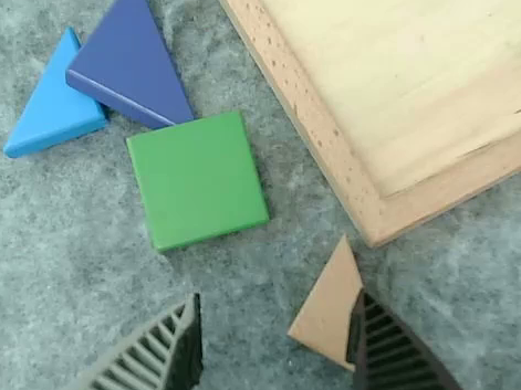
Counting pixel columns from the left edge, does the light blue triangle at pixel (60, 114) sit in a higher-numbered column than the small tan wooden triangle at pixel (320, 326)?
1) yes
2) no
2
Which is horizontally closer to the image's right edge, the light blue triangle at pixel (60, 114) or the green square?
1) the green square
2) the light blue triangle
1
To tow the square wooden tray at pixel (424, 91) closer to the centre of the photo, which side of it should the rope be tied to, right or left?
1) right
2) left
2
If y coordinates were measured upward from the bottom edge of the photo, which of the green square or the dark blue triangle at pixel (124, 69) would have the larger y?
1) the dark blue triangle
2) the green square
1
